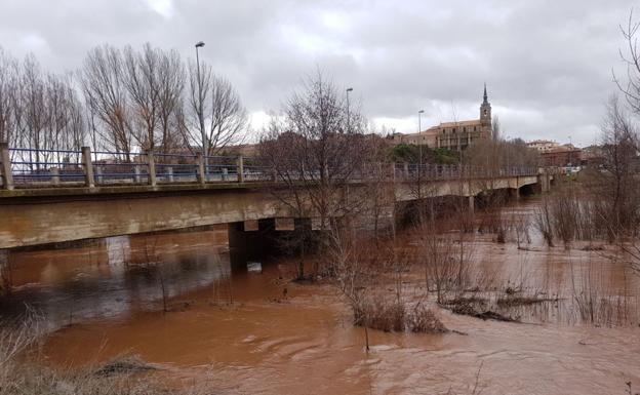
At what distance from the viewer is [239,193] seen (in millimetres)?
18750

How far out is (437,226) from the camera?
74.0ft

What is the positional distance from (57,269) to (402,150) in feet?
135

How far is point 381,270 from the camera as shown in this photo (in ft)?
58.2

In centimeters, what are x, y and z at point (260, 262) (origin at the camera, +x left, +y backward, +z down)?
(321, -2364, 346)

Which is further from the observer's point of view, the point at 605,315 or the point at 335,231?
the point at 335,231

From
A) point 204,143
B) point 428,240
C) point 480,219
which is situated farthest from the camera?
point 480,219

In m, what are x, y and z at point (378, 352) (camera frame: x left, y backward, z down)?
(-1.31, -9.80, 3.43)

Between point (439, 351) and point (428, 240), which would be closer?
point (439, 351)

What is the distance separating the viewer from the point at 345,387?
8109 mm

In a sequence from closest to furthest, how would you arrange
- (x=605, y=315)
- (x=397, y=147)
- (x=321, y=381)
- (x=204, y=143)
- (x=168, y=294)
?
1. (x=321, y=381)
2. (x=605, y=315)
3. (x=168, y=294)
4. (x=204, y=143)
5. (x=397, y=147)

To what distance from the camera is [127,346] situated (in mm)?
11352

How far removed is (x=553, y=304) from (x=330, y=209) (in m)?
8.14

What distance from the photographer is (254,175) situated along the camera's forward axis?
20.2 m

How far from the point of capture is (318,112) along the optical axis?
682 inches

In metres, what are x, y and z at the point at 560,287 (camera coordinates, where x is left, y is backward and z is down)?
(-8.05, -14.79, 3.02)

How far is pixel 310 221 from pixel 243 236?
7.38 m

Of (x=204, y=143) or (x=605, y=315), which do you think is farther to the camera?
(x=204, y=143)

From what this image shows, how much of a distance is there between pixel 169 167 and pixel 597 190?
84.5ft

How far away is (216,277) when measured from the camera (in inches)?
799

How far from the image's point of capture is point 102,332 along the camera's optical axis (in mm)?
12523

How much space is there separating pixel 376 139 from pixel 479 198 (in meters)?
21.3

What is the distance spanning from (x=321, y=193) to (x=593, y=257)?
41.9 ft
